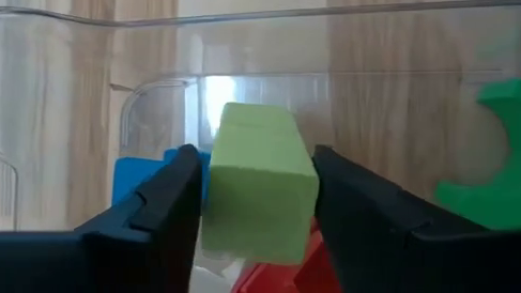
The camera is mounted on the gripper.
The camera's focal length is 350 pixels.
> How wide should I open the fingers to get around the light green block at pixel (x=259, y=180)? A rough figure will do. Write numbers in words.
one inch
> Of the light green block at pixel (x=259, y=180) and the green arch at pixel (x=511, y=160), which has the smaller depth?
the light green block
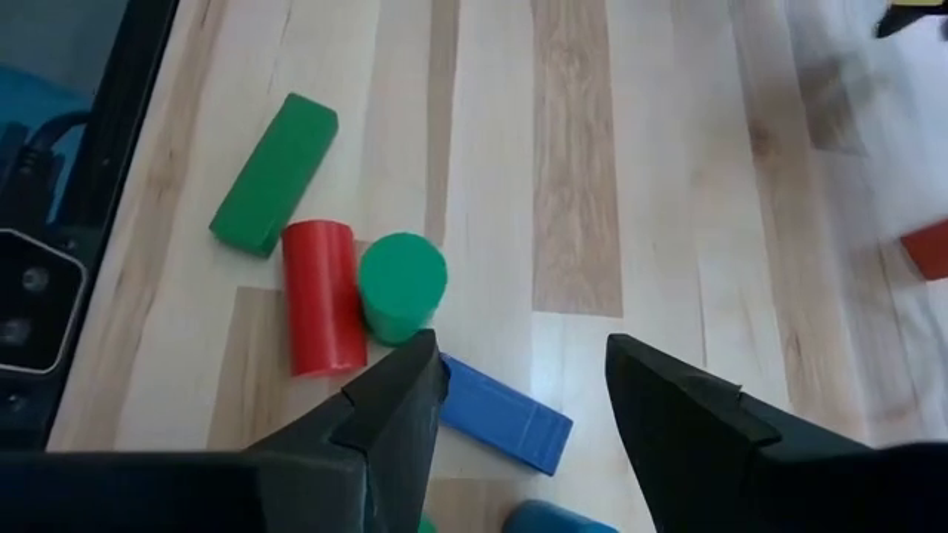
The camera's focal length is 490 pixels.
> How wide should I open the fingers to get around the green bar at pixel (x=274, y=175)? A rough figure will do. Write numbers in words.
one inch
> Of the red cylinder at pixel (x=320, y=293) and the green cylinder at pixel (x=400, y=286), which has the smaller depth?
the green cylinder
